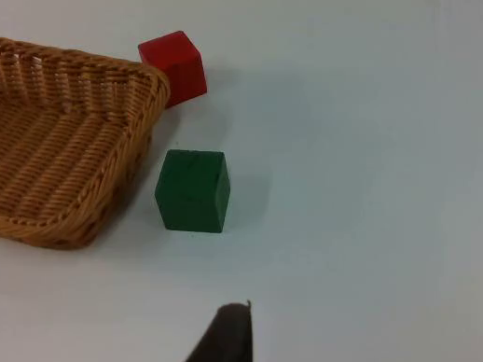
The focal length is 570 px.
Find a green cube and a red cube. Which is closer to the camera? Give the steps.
Green cube: pixel (193, 186), depth ~ 44.8 cm
Red cube: pixel (172, 52), depth ~ 55.7 cm
Depths: 44.8 < 55.7
Closer to the camera: green cube
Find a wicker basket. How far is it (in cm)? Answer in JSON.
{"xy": [68, 118], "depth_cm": 56.1}
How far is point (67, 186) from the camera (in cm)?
50.3
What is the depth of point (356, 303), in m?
0.428
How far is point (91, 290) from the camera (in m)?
0.448
